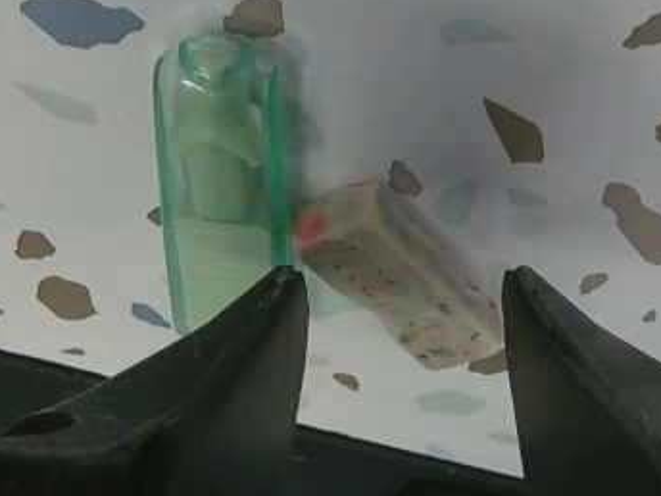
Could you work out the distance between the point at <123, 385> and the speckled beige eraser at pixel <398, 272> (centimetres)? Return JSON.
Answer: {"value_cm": 7.5}
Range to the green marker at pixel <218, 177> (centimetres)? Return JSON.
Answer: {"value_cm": 13.8}
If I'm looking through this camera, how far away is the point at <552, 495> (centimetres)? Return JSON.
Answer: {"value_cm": 9.6}
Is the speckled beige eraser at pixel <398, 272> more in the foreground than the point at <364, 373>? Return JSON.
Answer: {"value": true}
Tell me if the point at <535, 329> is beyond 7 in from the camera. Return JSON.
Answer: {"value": false}
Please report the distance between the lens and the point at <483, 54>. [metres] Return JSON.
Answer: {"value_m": 0.123}
